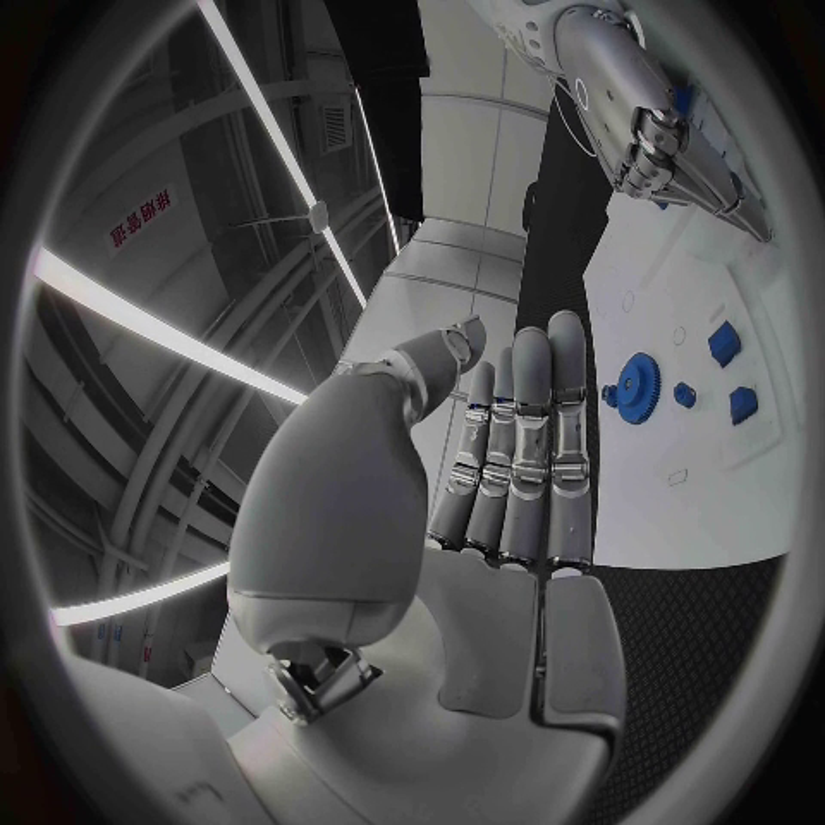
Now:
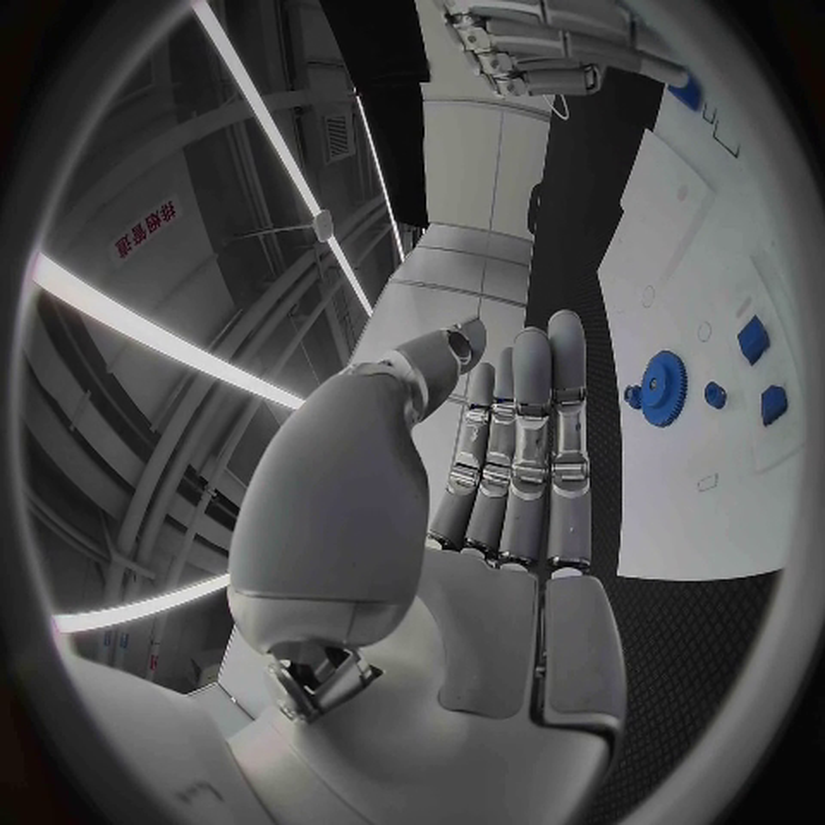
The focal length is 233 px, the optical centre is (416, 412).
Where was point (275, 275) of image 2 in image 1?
[270, 266]
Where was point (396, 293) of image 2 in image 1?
[390, 285]
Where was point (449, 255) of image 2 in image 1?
[444, 249]
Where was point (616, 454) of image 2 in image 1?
[594, 449]
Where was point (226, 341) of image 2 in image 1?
[219, 331]
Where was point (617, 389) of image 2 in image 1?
[597, 387]
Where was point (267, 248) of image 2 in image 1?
[261, 238]
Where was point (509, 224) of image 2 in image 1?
[504, 221]
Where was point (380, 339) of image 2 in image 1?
[374, 331]
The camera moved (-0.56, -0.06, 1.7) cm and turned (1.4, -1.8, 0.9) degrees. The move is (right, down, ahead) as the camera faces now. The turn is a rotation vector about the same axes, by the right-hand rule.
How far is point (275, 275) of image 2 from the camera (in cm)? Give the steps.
Match in image 1: (270, 266)
Lens distortion: too large to triangulate
Depth ≈ 217.3 cm
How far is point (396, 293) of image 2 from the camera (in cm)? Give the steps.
Match in image 1: (390, 285)
Lens distortion: too large to triangulate
Depth ≈ 193.6 cm
